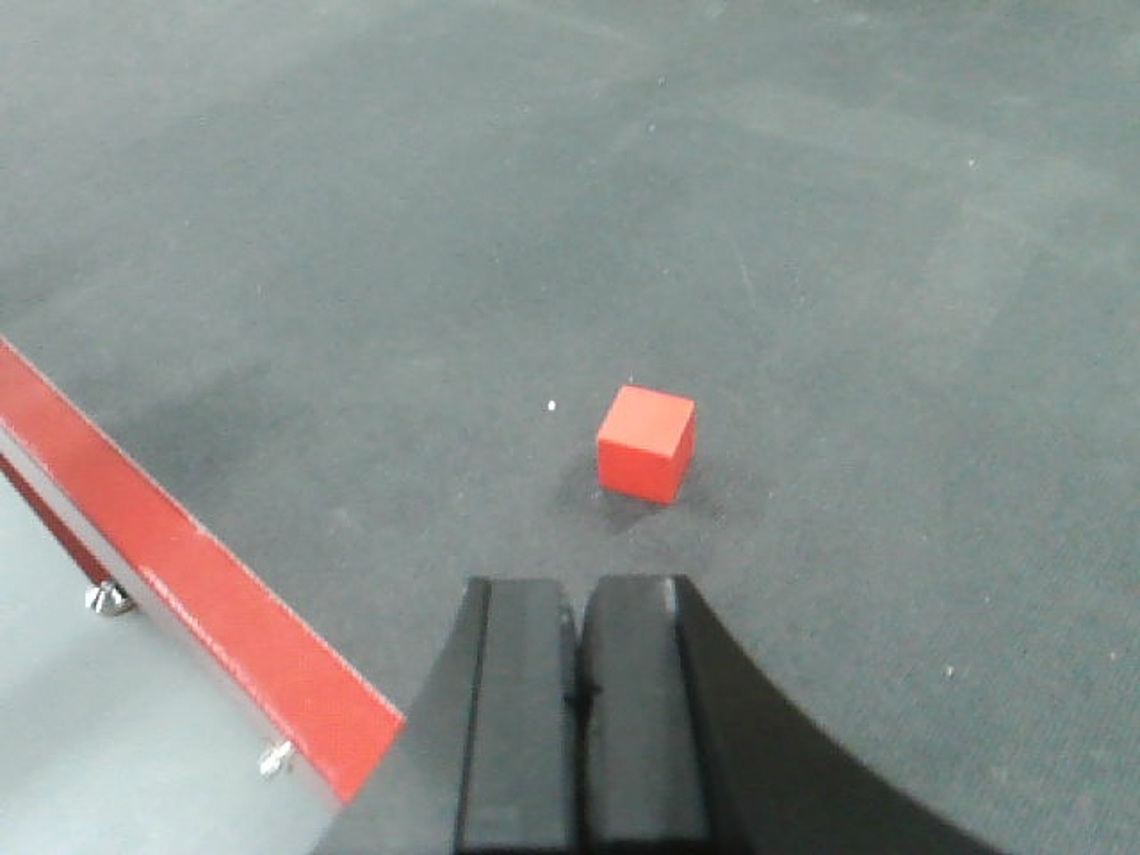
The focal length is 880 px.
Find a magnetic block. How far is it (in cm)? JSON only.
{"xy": [647, 435], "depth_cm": 37.8}
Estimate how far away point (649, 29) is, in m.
0.735
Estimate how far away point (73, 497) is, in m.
0.422
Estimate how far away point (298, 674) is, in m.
0.350
